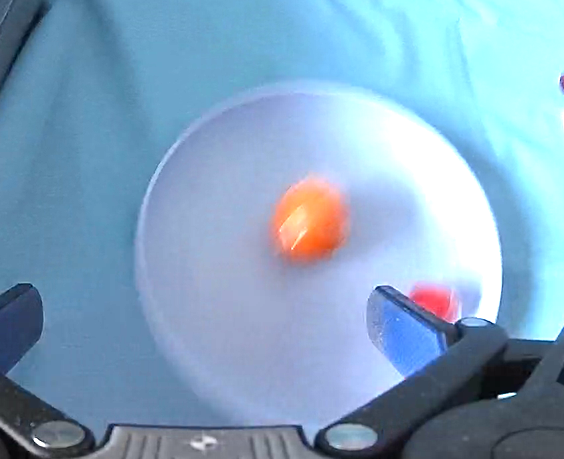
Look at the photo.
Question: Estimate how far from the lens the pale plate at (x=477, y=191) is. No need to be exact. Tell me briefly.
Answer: 280 mm.

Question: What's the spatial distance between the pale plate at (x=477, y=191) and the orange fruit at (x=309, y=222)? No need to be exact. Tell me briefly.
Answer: Just about 108 mm.

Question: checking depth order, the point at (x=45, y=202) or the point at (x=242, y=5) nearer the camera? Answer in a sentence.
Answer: It looks like the point at (x=45, y=202) is nearer.

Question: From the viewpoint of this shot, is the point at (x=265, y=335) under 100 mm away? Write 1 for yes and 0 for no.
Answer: 0

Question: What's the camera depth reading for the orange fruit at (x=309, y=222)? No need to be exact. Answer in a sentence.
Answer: It's roughly 249 mm from the lens.

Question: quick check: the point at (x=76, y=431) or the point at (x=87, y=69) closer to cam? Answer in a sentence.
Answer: The nearer one is the point at (x=76, y=431).

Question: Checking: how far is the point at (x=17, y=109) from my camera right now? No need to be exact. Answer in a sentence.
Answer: I'd estimate 273 mm.

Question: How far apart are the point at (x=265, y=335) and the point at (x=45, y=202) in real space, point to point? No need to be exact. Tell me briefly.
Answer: Somewhere around 140 mm.

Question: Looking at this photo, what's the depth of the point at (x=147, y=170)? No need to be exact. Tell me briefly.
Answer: About 276 mm.

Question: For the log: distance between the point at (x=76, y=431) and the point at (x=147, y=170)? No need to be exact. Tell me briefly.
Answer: Best guess: 228 mm.

